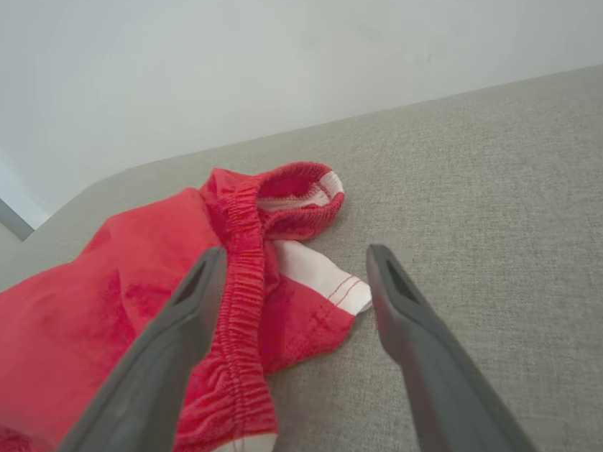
Query: Compare the spot at pixel x=37, y=65 with the elastic waistband near x=241, y=264: which one is closer to the camera? Tell me briefly.
Result: Looks like the elastic waistband near x=241, y=264.
Query: How far is the spot at pixel x=169, y=180 from where the picture was taken? Tell me briefly.
Result: Approximately 448 mm.
Query: distance the elastic waistband near x=241, y=264 and the spot at pixel x=37, y=65
Tell me briefly.
Result: Around 782 mm.
Query: Now determine: the spot at pixel x=412, y=206 or the spot at pixel x=420, y=151, which is farther from the camera? Answer in a sentence.
Result: It would be the spot at pixel x=420, y=151.
Query: Give me the difference in range between the spot at pixel x=552, y=97 and the spot at pixel x=429, y=266, the first being farther. Answer in a sentence.
Result: The spot at pixel x=552, y=97 is farther by 89 mm.
